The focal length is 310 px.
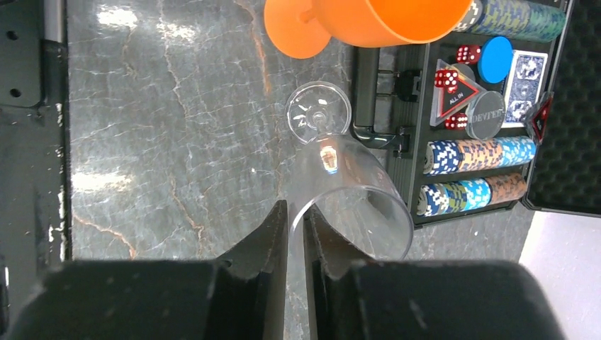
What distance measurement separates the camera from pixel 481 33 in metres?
0.328

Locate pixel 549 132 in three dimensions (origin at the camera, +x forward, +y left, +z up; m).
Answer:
(0.417, -0.344, 0.053)

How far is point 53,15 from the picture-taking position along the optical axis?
228 mm

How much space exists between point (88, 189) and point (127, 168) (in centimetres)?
3.6

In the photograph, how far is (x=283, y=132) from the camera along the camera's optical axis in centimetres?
32.4

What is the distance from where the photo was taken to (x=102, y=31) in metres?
0.243

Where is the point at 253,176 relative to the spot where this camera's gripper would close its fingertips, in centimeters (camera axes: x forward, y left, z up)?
(17.4, 4.7, 1.1)

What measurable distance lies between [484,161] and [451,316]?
1.270 feet

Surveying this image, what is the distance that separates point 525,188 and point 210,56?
425 mm

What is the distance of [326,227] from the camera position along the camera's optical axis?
0.107 m

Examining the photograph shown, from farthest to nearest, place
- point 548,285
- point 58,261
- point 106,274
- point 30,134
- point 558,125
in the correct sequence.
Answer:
point 548,285 → point 558,125 → point 58,261 → point 30,134 → point 106,274

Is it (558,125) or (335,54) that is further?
(558,125)

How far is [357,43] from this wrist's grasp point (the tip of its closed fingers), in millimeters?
120

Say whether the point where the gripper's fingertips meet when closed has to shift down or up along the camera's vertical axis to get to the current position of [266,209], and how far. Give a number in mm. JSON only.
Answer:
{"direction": "down", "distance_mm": 26}

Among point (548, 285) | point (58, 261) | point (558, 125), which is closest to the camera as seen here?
point (58, 261)

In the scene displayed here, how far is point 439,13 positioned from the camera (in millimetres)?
182

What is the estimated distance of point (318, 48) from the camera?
31.4 cm

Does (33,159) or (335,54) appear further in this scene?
(335,54)

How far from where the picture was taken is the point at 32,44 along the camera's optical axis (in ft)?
0.738

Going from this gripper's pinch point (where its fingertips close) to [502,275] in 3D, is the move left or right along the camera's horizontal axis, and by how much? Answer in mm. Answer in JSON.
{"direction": "right", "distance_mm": 24}

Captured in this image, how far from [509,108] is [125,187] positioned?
432 mm

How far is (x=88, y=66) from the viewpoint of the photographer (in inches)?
9.64

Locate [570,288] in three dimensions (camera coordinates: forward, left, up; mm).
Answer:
(532, -475, -206)

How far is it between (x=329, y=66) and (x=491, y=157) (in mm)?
221

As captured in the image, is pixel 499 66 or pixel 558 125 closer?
pixel 499 66

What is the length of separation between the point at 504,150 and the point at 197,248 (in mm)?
375

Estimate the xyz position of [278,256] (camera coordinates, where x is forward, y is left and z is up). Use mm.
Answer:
(100, 7, -28)
